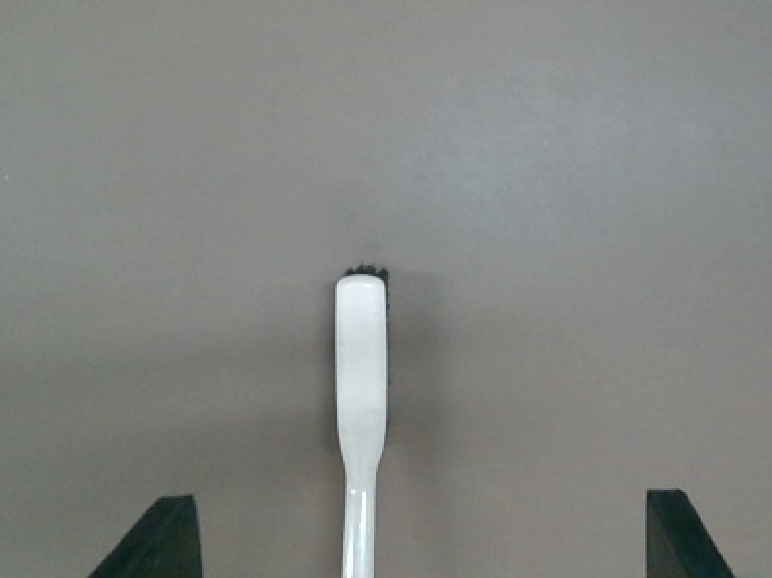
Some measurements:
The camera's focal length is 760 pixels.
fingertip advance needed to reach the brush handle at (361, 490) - 16 inches
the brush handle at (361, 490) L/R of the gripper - left
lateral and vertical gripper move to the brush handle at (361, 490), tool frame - left: 3 inches, down: 7 inches
